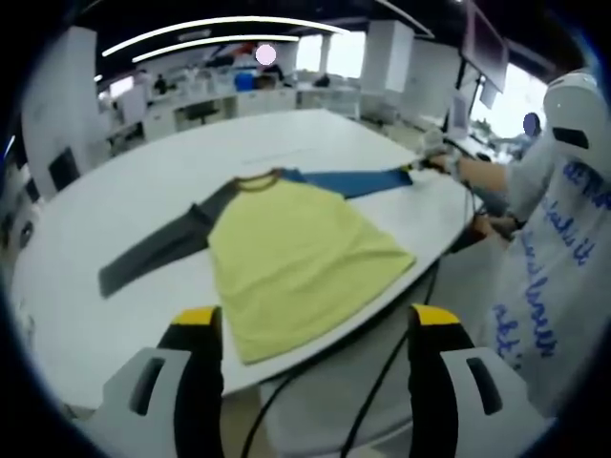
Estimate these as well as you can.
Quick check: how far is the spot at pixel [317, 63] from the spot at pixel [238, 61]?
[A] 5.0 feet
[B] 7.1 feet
B
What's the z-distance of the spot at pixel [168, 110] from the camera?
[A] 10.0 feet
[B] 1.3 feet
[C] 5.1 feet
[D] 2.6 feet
C
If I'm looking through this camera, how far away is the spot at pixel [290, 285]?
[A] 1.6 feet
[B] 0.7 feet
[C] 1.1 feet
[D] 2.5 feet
C
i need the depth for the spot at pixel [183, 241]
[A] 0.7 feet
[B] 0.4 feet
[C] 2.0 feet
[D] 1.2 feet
D
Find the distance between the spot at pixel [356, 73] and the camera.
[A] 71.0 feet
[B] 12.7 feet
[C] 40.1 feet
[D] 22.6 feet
B
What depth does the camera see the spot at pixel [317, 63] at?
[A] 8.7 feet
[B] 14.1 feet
B
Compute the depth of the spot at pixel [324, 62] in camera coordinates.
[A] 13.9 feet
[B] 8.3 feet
A
